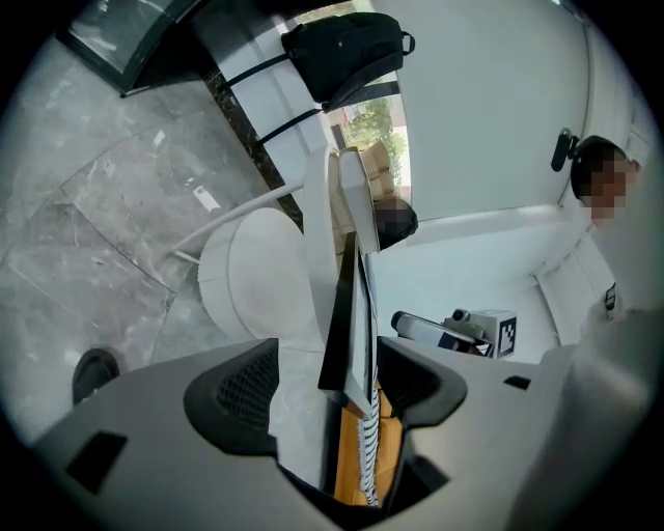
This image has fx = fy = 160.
Work out how far the spot at pixel x=254, y=233 is from the spot at pixel x=475, y=294. Answer in centimeters.

about 234.5cm

Work out how far the spot at pixel x=409, y=286 is from the spot at pixel x=354, y=212. Answer in centimeters.

about 152.9cm

Work out how far the spot at pixel x=438, y=299 is from the spot at pixel x=437, y=234. Answer in centimeters.

about 98.4cm

From the camera, how far is the spot at pixel x=438, y=299, in centimeters?

about 165.6cm

Range to the spot at pixel x=439, y=195, in centimeters?

about 98.4cm

